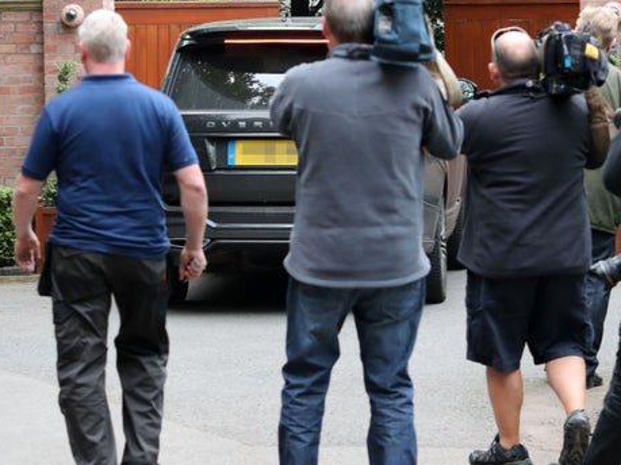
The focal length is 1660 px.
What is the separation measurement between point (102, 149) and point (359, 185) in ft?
3.21

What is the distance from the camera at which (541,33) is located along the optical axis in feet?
21.3

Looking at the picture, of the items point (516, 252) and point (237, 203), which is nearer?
point (516, 252)

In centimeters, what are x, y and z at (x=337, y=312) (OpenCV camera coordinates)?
(9, 28, 567)

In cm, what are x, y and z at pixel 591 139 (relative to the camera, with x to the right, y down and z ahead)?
(109, -36, 641)

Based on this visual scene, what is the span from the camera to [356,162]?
5.58 meters

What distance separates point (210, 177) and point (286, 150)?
0.51 m

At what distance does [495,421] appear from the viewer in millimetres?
7179

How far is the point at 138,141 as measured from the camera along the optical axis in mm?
5965

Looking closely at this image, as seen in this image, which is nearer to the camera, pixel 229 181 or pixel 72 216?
pixel 72 216

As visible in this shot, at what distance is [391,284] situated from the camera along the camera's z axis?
5.63 metres

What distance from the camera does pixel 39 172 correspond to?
19.6 ft

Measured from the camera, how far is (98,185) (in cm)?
595

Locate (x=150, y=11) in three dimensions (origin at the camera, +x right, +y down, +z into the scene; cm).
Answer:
(-143, -198, 1490)

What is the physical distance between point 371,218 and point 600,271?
2.70 ft

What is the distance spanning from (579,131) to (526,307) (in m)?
0.72

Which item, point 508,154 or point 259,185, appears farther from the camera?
point 259,185

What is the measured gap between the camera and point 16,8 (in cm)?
1442

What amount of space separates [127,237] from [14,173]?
28.7ft

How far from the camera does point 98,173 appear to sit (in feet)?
19.5

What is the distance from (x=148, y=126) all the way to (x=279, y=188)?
14.7 ft
